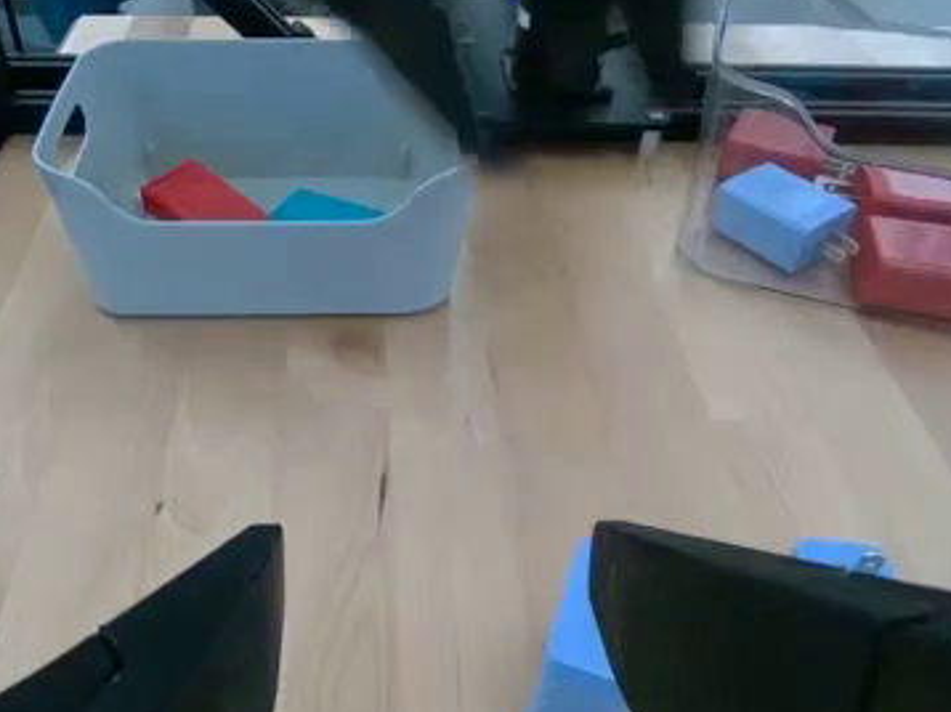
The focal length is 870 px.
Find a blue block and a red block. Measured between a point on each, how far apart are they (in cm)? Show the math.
Blue block: at (782, 216), depth ~ 43.5 cm
Red block: at (923, 269), depth ~ 40.9 cm
Gap across the image ~ 6.4 cm
Depth gap = 43.5 - 40.9 = 2.6 cm
Straight-line distance = sqrt(gap across the image**2 + depth gap**2) = sqrt(6.4**2 + 2.6**2) = 6.9 cm
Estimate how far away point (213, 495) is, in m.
0.343
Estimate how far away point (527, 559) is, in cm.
32.4
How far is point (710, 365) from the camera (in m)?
0.404
